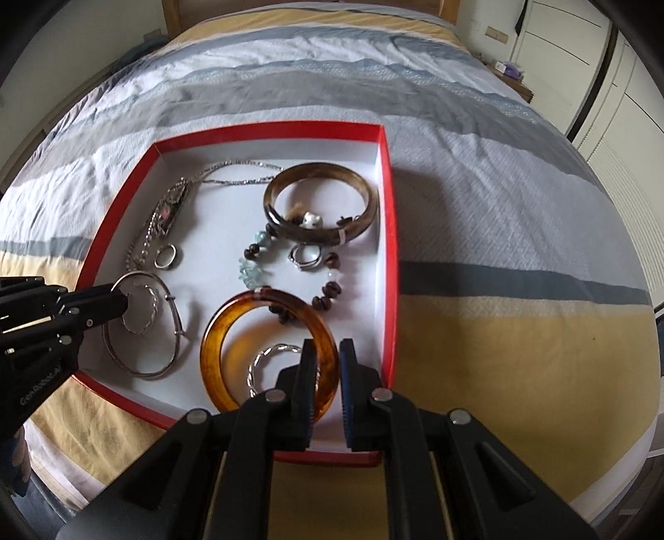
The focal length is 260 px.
By my estimate, the point at 126,353 is 12.8 centimetres from the camera.
The extra depth of the point at 281,158 over the point at 282,221 is 3.9 centimetres.
The point at 250,87 appears at a camera distance of 27.7 centimetres.
By my estimate, the point at 470,195 is 18.0 centimetres from the camera.
The point at 402,156 is at a depth of 19.7 centimetres.
The estimated depth of the point at 514,188 from the camera is 19.1 centimetres.
The Euclidean distance from the point at 402,156 to the point at 250,87 measures 25.8 centimetres.
